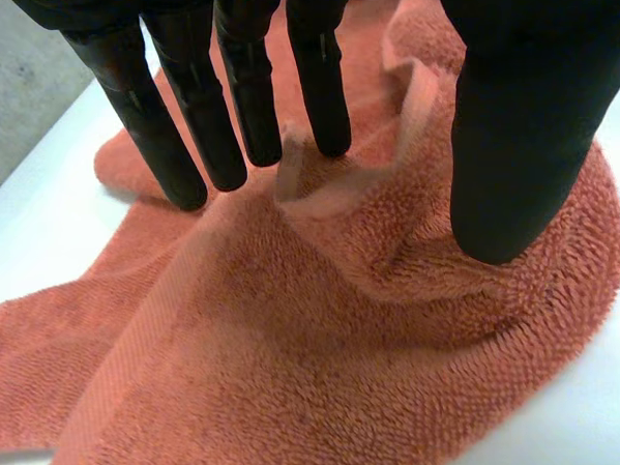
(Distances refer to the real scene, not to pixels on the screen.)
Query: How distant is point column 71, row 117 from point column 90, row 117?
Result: Around 8.8 cm, point to point.
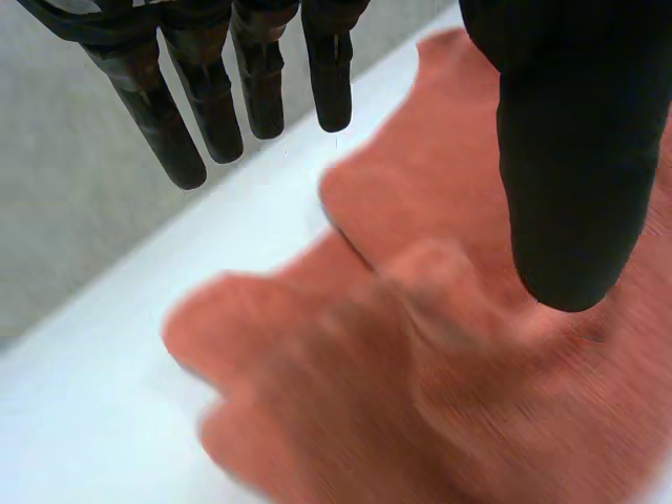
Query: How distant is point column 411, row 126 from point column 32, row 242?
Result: Around 57.1 cm, point to point.
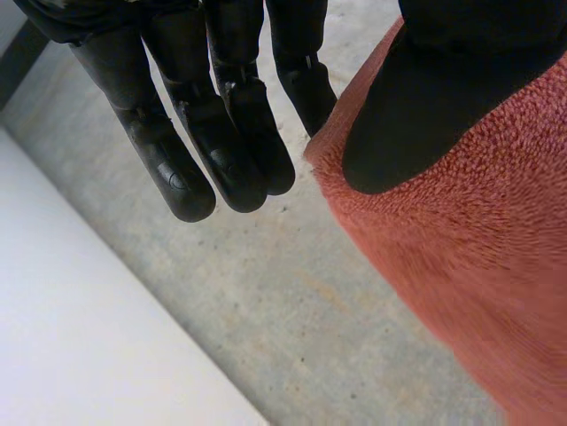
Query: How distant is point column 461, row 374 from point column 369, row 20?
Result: Around 54.5 cm, point to point.
